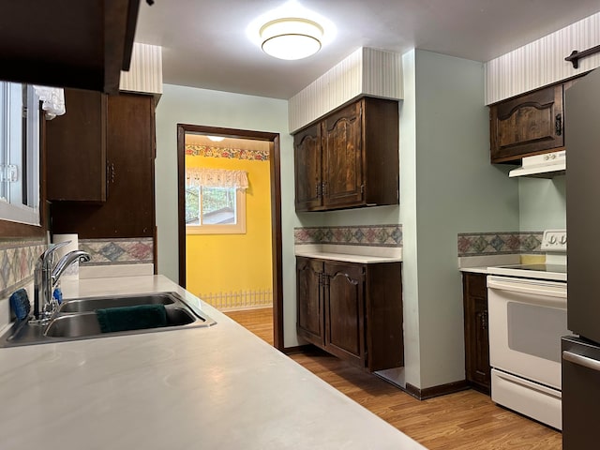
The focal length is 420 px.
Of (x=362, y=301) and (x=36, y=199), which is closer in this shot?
(x=36, y=199)

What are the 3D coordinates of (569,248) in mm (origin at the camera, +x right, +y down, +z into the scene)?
(1049, 93, 1650)

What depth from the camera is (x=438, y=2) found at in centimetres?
218

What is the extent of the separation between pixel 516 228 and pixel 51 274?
2983 millimetres

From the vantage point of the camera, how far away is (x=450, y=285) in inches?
113

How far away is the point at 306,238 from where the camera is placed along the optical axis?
390 cm

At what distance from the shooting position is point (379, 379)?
3.13 meters

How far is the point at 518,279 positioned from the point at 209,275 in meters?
4.08

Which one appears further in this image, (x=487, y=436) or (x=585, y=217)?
(x=487, y=436)

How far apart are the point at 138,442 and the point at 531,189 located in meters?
3.17

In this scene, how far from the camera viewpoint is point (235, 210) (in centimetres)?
594

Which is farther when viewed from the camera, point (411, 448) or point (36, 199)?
point (36, 199)

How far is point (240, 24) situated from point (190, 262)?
12.3ft

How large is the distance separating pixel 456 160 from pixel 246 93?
1.82 m

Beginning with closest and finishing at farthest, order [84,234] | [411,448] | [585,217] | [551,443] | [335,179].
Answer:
[411,448] → [585,217] → [551,443] → [84,234] → [335,179]

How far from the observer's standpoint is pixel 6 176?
53.7 inches

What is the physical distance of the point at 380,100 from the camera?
290 centimetres

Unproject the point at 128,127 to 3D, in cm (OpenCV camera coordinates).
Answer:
(-107, -61, 265)

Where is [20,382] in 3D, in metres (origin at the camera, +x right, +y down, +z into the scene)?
(-0.49, 0.28, 0.75)

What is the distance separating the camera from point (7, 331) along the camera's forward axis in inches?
44.2

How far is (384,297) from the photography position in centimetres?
286

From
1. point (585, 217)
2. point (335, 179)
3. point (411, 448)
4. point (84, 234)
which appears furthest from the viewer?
point (335, 179)

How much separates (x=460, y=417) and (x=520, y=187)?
1697 mm
